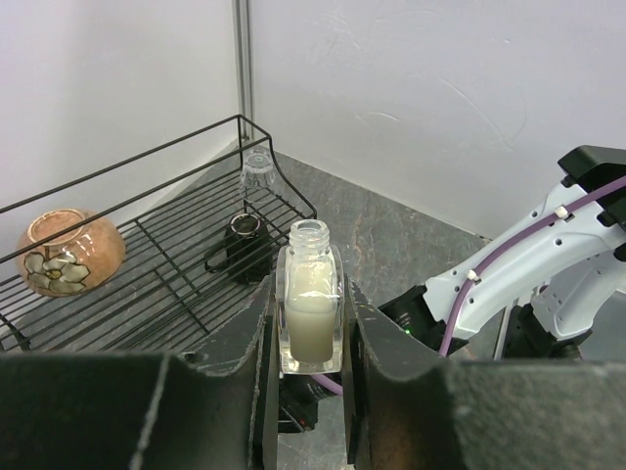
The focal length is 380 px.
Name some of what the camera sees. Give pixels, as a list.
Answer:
- wire rack (147, 284)

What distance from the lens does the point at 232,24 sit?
82.9 cm

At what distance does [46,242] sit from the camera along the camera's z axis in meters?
0.467

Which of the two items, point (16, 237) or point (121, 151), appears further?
point (121, 151)

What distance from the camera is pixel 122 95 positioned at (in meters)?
0.656

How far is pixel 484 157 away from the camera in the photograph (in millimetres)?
779

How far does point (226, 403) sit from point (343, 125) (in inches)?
35.04

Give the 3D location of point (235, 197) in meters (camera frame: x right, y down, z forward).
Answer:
(-0.186, -0.087, 0.854)

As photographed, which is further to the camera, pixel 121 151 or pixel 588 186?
pixel 121 151

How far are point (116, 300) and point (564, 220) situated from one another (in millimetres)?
655

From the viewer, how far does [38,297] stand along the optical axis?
0.615 meters

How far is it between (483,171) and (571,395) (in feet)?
2.778

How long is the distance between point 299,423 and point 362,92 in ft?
2.142

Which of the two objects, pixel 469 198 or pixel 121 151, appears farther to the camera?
pixel 469 198

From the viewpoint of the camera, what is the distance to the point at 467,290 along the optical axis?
0.368 metres

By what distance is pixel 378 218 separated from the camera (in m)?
0.850

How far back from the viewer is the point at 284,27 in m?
0.806

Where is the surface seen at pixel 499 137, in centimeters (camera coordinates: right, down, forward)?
(35.1, -19.3, 74.1)
